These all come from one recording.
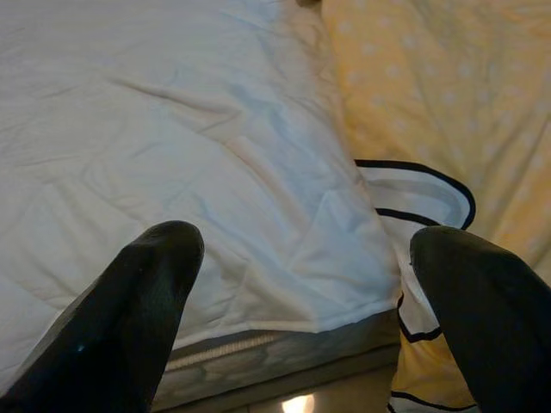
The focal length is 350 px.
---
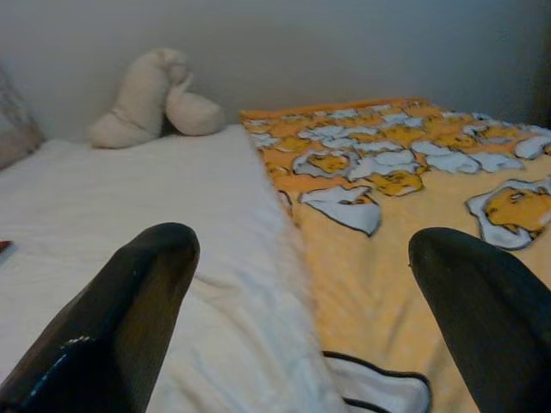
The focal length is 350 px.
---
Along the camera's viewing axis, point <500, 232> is 19.1 inches out.
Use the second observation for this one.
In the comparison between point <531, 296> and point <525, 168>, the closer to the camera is point <531, 296>.
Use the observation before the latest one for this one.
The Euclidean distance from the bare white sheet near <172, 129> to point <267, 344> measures 9.0 inches.
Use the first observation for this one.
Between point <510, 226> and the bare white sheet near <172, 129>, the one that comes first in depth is point <510, 226>.
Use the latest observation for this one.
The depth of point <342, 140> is 38.7 inches.
